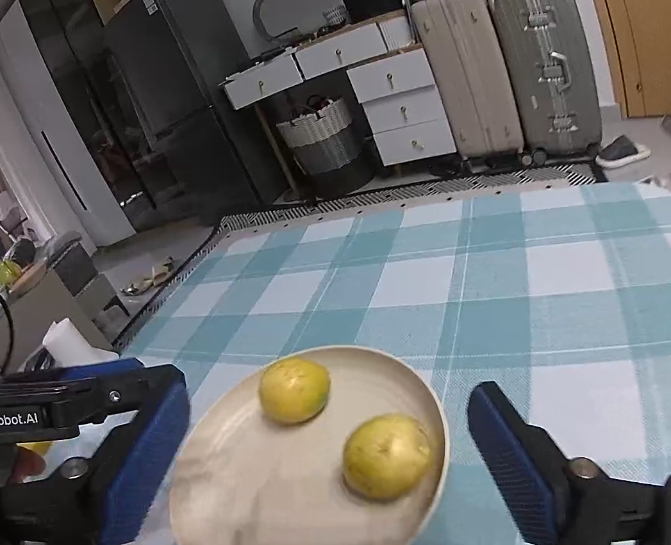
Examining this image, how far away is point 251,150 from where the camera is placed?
6.833ft

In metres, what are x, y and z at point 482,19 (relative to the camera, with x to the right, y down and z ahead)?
(0.582, -1.001, 1.240)

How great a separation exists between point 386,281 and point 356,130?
164.5 cm

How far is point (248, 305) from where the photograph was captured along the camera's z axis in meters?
0.486

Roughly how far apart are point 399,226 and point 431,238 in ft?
0.209

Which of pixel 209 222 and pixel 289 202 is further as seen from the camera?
pixel 209 222

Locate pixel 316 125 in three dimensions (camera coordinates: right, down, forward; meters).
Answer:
(-0.086, -0.701, 1.793)

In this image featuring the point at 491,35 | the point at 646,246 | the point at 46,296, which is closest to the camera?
the point at 646,246

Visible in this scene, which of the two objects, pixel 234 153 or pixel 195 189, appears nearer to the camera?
pixel 234 153

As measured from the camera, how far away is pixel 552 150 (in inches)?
57.19

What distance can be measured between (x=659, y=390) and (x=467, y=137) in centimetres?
161.5

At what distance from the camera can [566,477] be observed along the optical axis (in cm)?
6.6

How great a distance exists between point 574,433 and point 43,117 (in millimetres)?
3738

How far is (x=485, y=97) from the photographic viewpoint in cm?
145.5

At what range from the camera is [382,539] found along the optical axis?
0.192 m

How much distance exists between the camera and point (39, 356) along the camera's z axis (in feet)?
2.772

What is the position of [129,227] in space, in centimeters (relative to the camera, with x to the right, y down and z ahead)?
(-171.7, -38.5, 295.6)

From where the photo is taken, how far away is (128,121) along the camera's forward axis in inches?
91.29

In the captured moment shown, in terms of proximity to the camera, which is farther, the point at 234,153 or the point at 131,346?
the point at 234,153

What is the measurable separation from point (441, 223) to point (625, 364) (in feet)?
0.957

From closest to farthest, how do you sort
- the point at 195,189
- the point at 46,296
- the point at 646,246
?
1. the point at 646,246
2. the point at 46,296
3. the point at 195,189

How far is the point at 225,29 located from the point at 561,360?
7.860 ft

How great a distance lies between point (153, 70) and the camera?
185.1 centimetres
